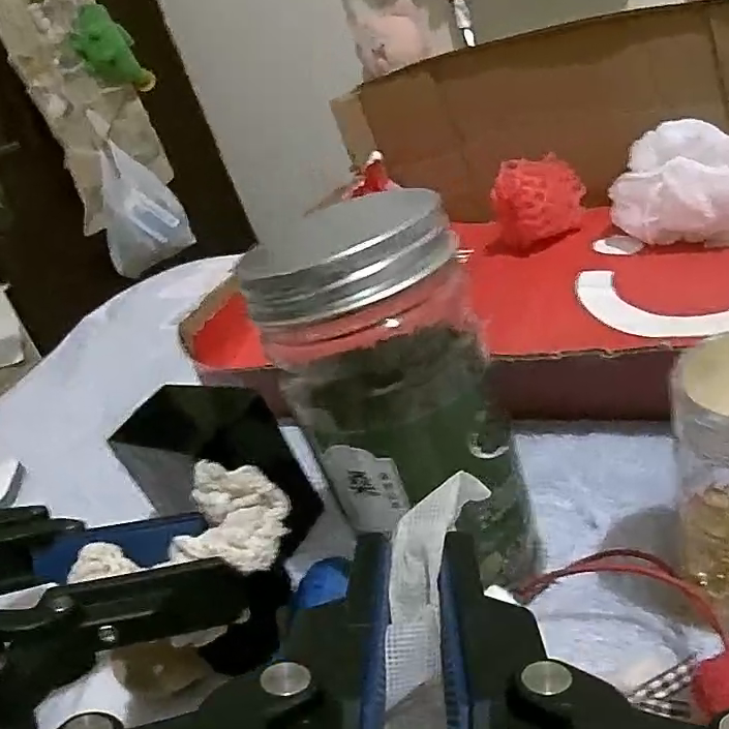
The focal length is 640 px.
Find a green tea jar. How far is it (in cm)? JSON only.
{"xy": [359, 297], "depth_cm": 13.9}
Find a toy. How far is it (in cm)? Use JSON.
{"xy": [393, 35], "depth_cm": 127.3}
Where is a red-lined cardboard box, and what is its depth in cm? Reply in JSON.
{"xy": [588, 321], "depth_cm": 31.7}
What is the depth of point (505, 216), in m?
0.41
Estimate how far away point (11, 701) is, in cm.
9.9
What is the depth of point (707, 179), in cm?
32.0
